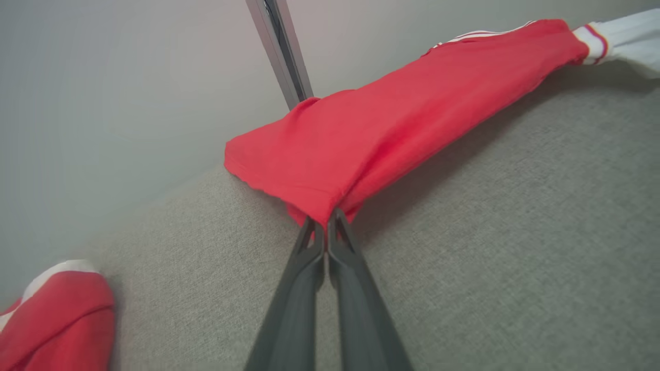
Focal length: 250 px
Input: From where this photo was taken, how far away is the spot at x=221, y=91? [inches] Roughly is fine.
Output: about 20in
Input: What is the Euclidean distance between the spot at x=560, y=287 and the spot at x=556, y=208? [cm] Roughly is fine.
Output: about 5cm
